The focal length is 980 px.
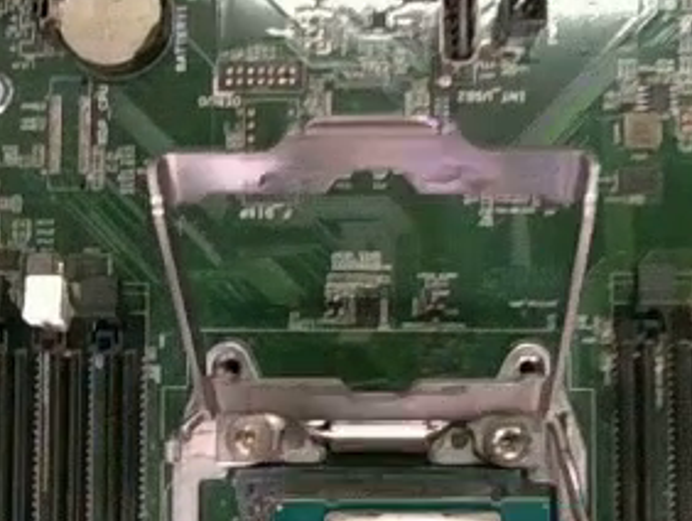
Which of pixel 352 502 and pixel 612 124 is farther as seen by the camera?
pixel 612 124

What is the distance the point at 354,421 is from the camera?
0.176 metres

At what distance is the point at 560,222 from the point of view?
0.181 metres

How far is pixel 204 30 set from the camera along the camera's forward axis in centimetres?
18.6

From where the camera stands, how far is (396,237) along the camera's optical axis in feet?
0.599

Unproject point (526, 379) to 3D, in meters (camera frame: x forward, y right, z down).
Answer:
(0.177, 0.033, 0.022)

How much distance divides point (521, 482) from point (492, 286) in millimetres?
37

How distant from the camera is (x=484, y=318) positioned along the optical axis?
0.593 ft

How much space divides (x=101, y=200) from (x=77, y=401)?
0.124 ft

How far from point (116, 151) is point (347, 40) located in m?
0.049

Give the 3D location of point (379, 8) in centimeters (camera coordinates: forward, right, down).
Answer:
(18.5, 0.6, -4.8)

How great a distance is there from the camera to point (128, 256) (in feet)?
0.605

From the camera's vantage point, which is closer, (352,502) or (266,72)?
(352,502)

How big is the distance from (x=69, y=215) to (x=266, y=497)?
66 millimetres

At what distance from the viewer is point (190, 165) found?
180mm

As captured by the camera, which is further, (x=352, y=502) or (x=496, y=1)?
(x=496, y=1)

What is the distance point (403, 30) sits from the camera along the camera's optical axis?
0.605ft

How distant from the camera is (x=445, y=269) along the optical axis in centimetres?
18.2

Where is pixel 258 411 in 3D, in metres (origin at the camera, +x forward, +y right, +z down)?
(0.178, -0.016, 0.027)

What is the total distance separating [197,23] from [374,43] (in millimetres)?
34
